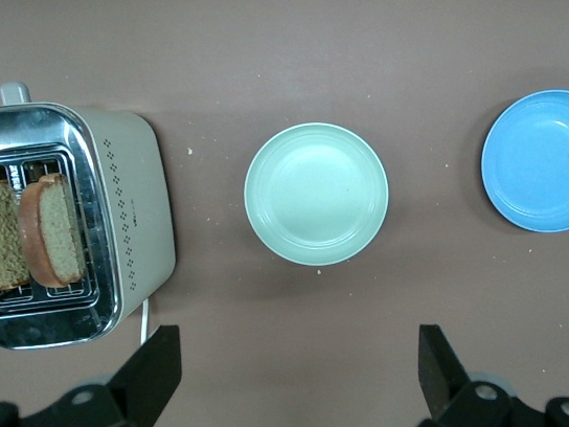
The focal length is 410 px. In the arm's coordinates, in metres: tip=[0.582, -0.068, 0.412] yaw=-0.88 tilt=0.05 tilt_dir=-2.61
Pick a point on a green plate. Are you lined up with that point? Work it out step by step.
Green plate: pixel (317, 183)
Spot straight below the gripper: (321, 184)
Offset right in the picture ≈ -0.006 m
Offset up in the picture ≈ 0.002 m
Picture right, in the arm's axes = (cos(yaw), sin(yaw)) = (cos(-0.88), sin(-0.88)) = (0.637, -0.771)
Picture up, in the arm's axes = (-sin(yaw), cos(yaw)) = (0.771, 0.637)
Move = offset right × picture right + offset up × picture up = -0.006 × (0.637, -0.771) + 0.002 × (0.771, 0.637) = (-0.002, 0.006) m
New position = tip + move = (0.582, -0.068) + (-0.002, 0.006) = (0.580, -0.062) m
Length of the move = √((-0.002)² + 0.006²) = 0.006 m
Lined up (within 0.02 m)? 0.006 < 0.02, so yes
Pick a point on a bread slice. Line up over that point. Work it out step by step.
Bread slice: pixel (47, 217)
Spot straight below the gripper: (321, 184)
Offset right in the picture ≈ -0.248 m
Offset up in the picture ≈ 0.006 m (measured parallel to the ground, though from here the point appears below the landing spot)
Picture right, in the arm's axes = (cos(yaw), sin(yaw)) = (cos(-0.88), sin(-0.88)) = (0.637, -0.771)
Picture up, in the arm's axes = (-sin(yaw), cos(yaw)) = (0.771, 0.637)
Move = offset right × picture right + offset up × picture up = -0.248 × (0.637, -0.771) + 0.006 × (0.771, 0.637) = (-0.153, 0.195) m
New position = tip + move = (0.582, -0.068) + (-0.153, 0.195) = (0.429, 0.127) m
Length of the move = √((-0.153)² + 0.195²) = 0.248 m
Lined up already (within 0.02 m)? 0.248 ≥ 0.02, so no
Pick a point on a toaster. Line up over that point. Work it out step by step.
Toaster: pixel (106, 150)
Spot straight below the gripper: (321, 184)
Offset right in the picture ≈ -0.223 m
Offset up in the picture ≈ 0.063 m
Picture right, in the arm's axes = (cos(yaw), sin(yaw)) = (cos(-0.88), sin(-0.88)) = (0.637, -0.771)
Picture up, in the arm's axes = (-sin(yaw), cos(yaw)) = (0.771, 0.637)
Move = offset right × picture right + offset up × picture up = -0.223 × (0.637, -0.771) + 0.063 × (0.771, 0.637) = (-0.093, 0.212) m
New position = tip + move = (0.582, -0.068) + (-0.093, 0.212) = (0.489, 0.144) m
Length of the move = √((-0.093)² + 0.212²) = 0.232 m
Lined up already (within 0.02 m)? 0.232 ≥ 0.02, so no
